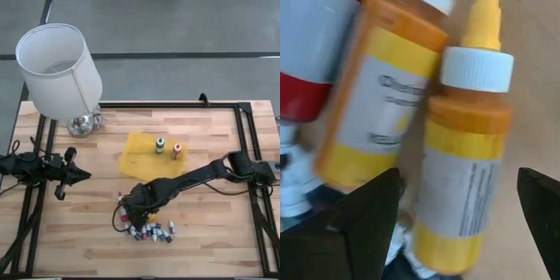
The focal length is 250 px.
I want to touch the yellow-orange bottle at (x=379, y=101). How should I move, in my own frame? 3.3 cm to the left, 3.5 cm up, 0.3 cm back.
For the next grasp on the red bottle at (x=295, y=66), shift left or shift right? Left.
